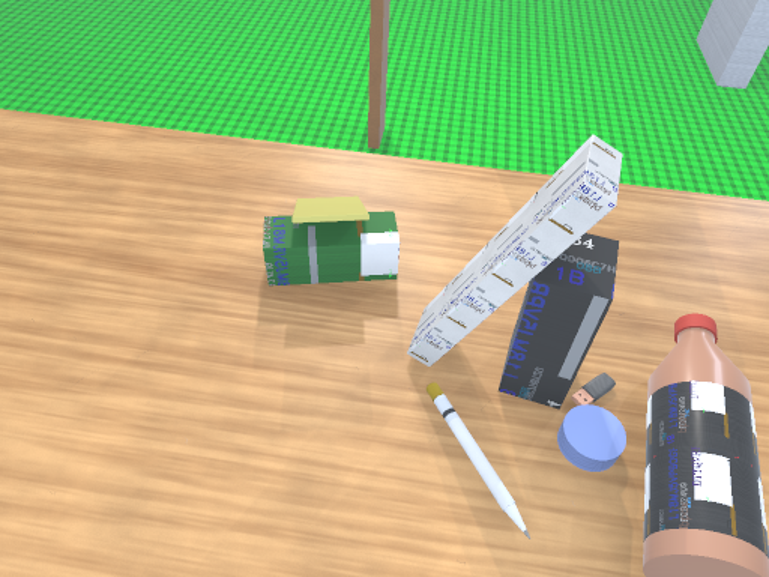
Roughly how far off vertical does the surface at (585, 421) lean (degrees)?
90°
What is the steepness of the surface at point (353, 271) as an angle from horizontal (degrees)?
90°
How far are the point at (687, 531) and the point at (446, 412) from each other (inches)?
7 in
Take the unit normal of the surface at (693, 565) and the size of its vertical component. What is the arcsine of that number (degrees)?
0°
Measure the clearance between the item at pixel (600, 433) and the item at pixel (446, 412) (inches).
2 in
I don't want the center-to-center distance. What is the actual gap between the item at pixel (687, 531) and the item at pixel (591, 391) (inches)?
1 in
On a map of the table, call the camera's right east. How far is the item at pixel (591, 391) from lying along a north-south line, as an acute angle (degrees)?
52°
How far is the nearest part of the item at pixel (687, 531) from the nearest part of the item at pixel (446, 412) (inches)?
3 in
